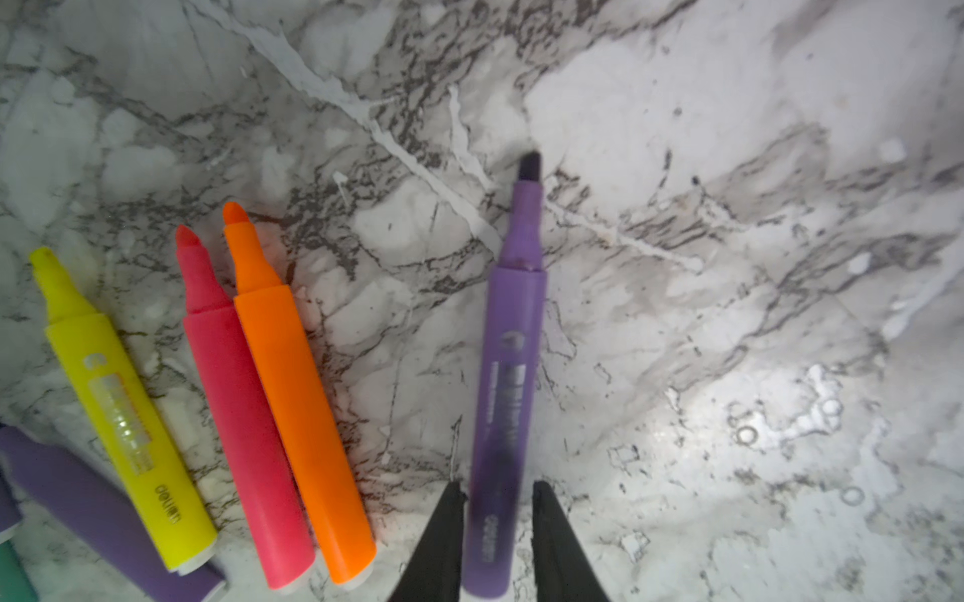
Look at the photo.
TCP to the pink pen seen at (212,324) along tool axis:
0.031 metres
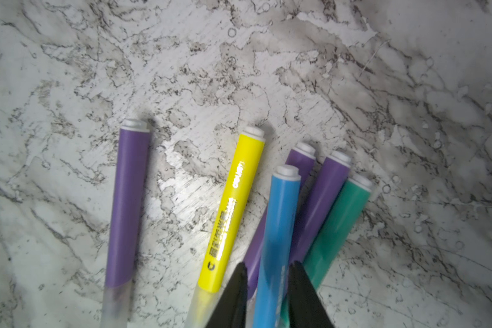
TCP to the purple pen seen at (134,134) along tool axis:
0.052 metres
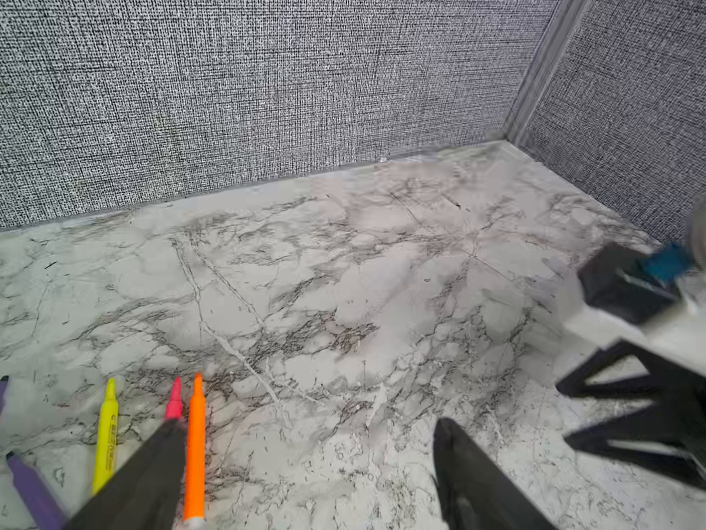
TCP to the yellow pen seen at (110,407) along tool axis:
0.153 metres
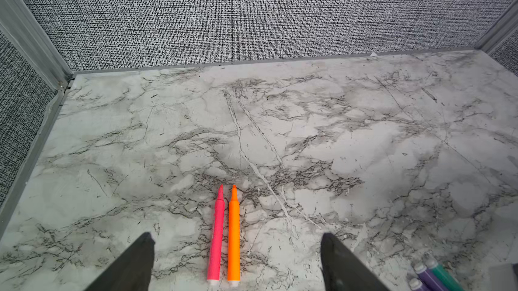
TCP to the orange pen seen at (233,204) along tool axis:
0.161 metres
